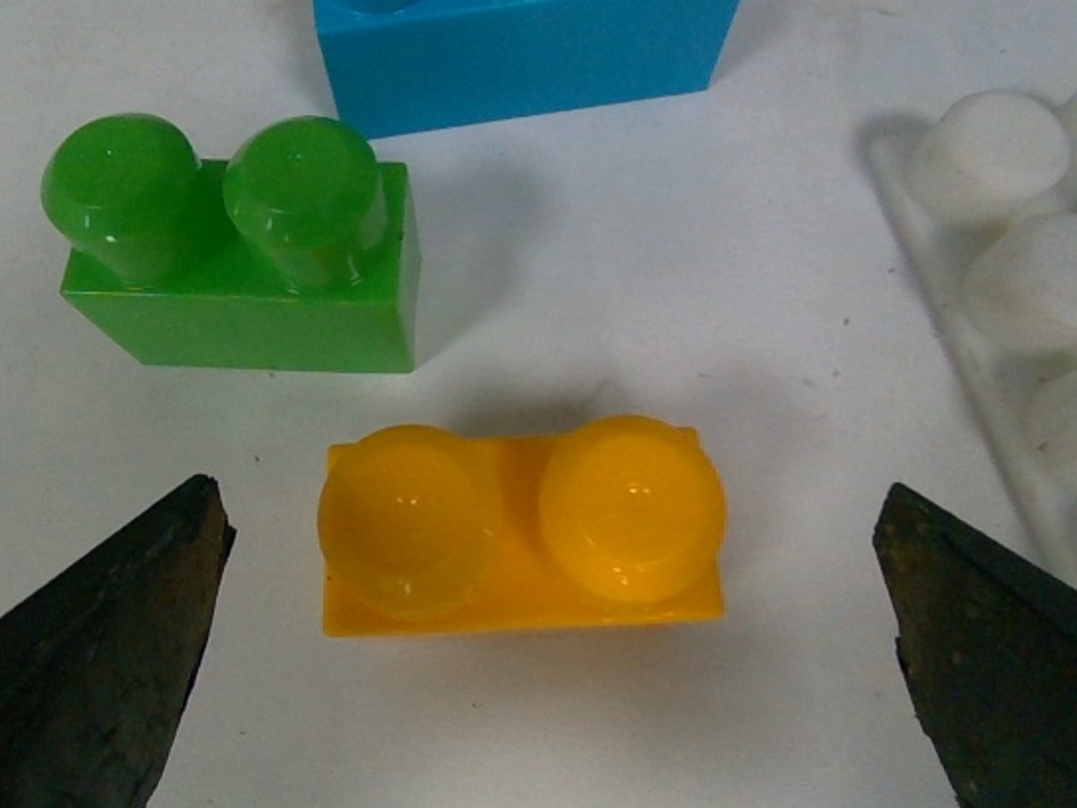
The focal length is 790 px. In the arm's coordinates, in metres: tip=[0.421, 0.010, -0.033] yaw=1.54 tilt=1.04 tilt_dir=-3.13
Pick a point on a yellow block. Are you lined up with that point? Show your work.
Yellow block: pixel (520, 531)
Going straight down, the gripper lands at: (544, 527)
Error right in the picture ~ -0.003 m
Error up in the picture ~ 0.003 m
Picture right, in the arm's axes = (cos(yaw), sin(yaw)) = (cos(1.54), sin(1.54)) = (0.031, 1.000)
Picture up, in the arm's axes = (-sin(yaw), cos(yaw)) = (-1.000, 0.031)
Move = error right * picture right + error up * picture up = -0.003 * (0.031, 1.000) + 0.003 * (-1.000, 0.031) = (-0.003, -0.003) m
Goal = tip + move = (0.421, 0.010) + (-0.003, -0.003) = (0.418, 0.007) m
Length of the move = sqrt((-0.003)**2 + (-0.003)**2) = 0.004 m
Lined up (within 0.02 m)? 0.004 < 0.02, so yes
